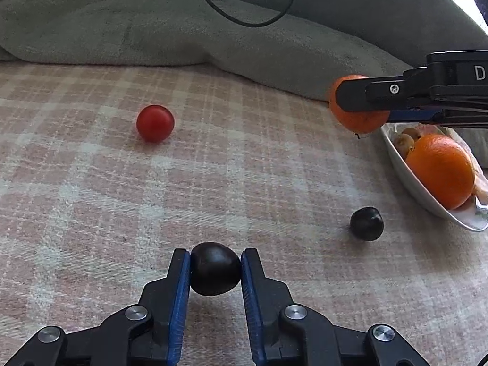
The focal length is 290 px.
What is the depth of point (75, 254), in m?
0.128
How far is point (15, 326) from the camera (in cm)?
9.6
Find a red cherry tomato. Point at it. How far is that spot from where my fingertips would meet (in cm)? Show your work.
Where the fingertips would meet: pixel (215, 258), depth: about 13.1 cm
Red cherry tomato: pixel (154, 123), depth: about 18.3 cm
Forward = object depth - fingertip depth = 18.3 - 13.1 = 5.2 cm
Right of the fingertips: about -4.0 cm
Down from the fingertips: about -7.3 cm
Distance = sqrt(forward^2 + right^2 + down^2) = sqrt(5.2^2 + (-4.0)^2 + (-7.3)^2) = 9.8 cm
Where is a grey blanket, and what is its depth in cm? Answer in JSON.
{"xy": [26, 12], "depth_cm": 19.2}
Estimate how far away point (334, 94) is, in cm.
15.6
